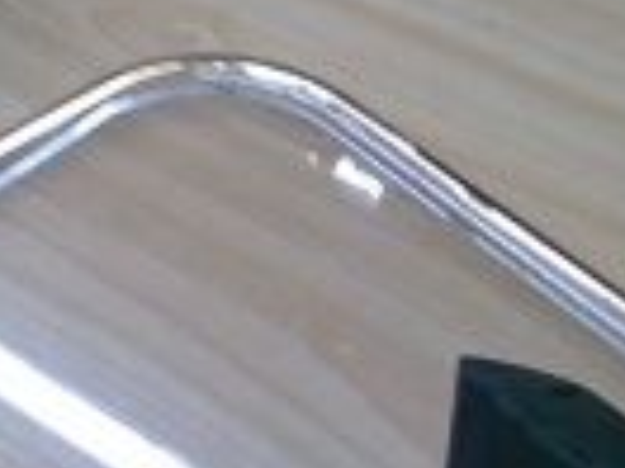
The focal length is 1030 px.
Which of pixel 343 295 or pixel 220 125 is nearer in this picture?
pixel 343 295

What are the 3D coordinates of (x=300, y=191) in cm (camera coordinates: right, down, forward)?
(-0.3, -0.9, 23.0)

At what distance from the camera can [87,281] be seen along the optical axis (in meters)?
0.204

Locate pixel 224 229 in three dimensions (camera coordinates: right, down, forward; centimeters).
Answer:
(-1.9, -0.1, 21.9)

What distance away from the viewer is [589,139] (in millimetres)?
255

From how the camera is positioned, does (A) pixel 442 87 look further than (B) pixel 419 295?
Yes

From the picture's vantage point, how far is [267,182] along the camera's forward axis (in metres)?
0.231

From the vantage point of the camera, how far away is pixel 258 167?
23.3 centimetres

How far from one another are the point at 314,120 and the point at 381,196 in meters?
0.026

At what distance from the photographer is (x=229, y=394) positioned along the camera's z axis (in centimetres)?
19.2

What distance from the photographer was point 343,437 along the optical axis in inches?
7.50

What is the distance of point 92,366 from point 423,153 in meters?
0.093

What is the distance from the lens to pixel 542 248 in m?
0.229

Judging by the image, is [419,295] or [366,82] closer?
[419,295]

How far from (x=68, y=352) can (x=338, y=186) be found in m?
0.073

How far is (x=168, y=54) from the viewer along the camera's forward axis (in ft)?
0.832

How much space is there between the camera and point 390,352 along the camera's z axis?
20.5 centimetres

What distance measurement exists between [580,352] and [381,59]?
0.294 feet

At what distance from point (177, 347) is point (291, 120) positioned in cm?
7.0

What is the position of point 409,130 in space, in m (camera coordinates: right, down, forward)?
(0.020, -0.023, 0.248)
